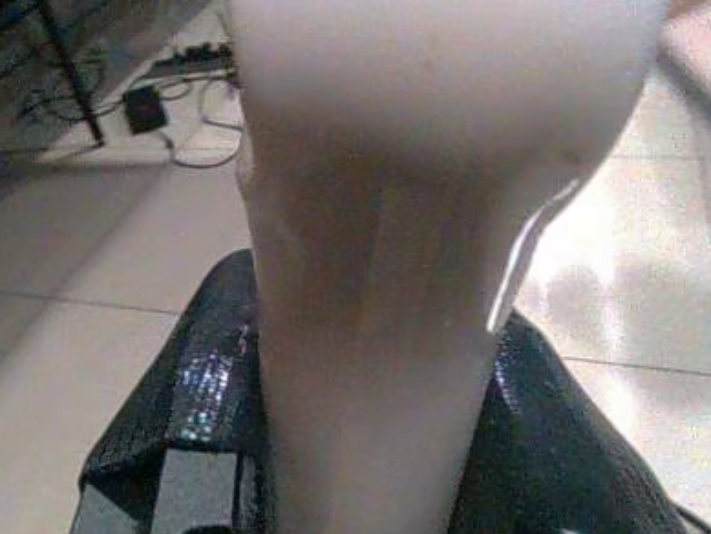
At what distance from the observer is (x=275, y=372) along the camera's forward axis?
0.064 m

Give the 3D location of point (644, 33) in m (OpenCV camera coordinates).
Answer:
(0.024, -0.019, 0.064)

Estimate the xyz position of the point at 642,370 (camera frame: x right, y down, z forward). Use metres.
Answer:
(0.357, 0.128, 0.982)

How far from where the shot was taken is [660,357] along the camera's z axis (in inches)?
39.15

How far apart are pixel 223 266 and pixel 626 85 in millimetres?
42

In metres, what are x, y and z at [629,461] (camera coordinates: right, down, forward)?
(0.022, 0.016, 0.065)

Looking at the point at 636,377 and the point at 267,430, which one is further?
the point at 636,377

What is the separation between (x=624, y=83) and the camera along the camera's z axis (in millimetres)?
64

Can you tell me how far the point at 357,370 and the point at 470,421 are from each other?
0.51 inches

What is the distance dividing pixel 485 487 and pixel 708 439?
3.095 feet

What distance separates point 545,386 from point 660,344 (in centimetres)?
101.8

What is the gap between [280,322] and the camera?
6.1 centimetres

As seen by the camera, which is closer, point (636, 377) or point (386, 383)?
point (386, 383)

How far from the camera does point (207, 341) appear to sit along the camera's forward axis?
0.067 m

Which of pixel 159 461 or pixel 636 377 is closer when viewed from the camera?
pixel 159 461

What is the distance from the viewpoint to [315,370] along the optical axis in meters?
0.061

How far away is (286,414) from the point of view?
6.6cm

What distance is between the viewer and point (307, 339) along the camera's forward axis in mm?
60

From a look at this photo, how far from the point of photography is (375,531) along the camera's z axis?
0.070 meters

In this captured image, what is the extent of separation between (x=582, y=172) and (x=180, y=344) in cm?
3.9

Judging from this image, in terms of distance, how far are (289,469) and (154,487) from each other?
0.044 feet
